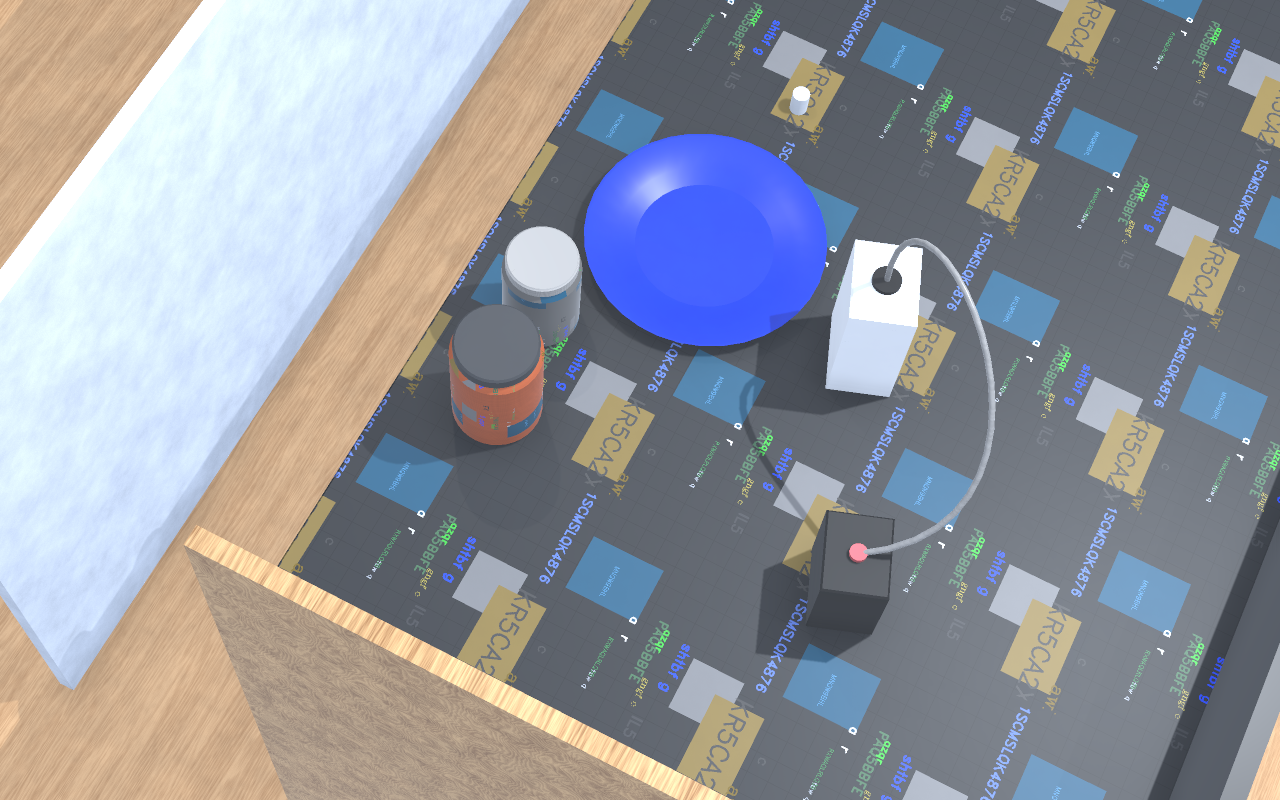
What's the z-distance of the jar at (544, 280) from the camera, in feet?
6.3

How far is the plate at (705, 240) from the point at (1016, 589), in feet?
1.6

how about the plate at (705, 240), is it farther than 3.7 ft from the camera
Yes

I want to know how far the cylinder at (799, 100) is from the camera. Give it in feet.
7.0

Does the point at (663, 315) fall at a range of less than 3 ft from the camera?
No

The point at (1016, 589) closer than 4 ft to the lens?
No

Camera distance of the point at (521, 760), in feet?
5.7

